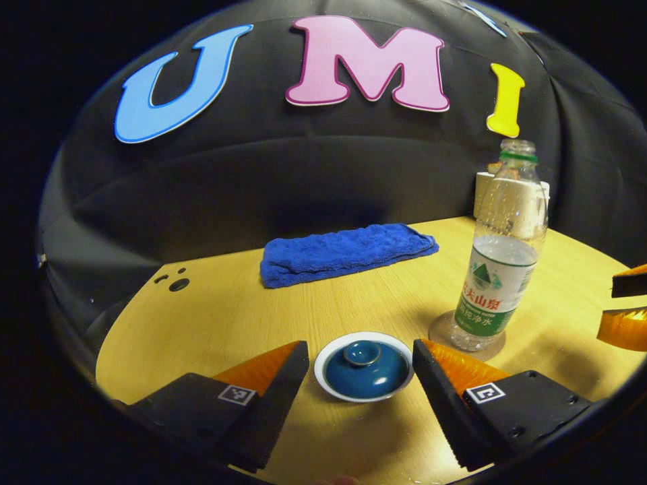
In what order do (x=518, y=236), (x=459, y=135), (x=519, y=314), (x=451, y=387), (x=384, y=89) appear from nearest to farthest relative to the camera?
1. (x=451, y=387)
2. (x=518, y=236)
3. (x=519, y=314)
4. (x=384, y=89)
5. (x=459, y=135)

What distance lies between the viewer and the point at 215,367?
0.200 m

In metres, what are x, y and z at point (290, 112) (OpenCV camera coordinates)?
(-0.074, -0.274, 0.336)

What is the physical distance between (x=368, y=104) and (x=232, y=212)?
0.378 metres

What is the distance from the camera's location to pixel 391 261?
15.11 inches

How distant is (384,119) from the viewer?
1.213 ft

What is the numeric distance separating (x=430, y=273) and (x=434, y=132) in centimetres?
36.3

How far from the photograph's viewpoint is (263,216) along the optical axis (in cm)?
46.4

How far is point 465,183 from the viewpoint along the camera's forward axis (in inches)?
19.24

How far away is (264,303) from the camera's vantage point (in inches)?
12.68

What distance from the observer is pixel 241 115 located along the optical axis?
319 millimetres

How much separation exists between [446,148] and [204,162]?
539mm

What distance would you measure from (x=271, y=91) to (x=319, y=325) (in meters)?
0.449

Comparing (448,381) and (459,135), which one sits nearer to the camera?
(448,381)

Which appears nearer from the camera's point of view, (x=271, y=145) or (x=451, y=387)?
(x=451, y=387)

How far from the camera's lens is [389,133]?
1.278ft

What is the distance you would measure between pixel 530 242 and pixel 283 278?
348mm

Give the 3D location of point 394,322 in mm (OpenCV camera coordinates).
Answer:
(85, 114, 244)

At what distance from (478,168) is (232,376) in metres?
0.685

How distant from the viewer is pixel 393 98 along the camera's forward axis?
34.0cm

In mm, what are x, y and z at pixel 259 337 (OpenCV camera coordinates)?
(-87, 138, 251)

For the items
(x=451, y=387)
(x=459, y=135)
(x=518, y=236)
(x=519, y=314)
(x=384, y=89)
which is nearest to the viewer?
(x=451, y=387)

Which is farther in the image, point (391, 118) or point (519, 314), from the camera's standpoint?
point (391, 118)
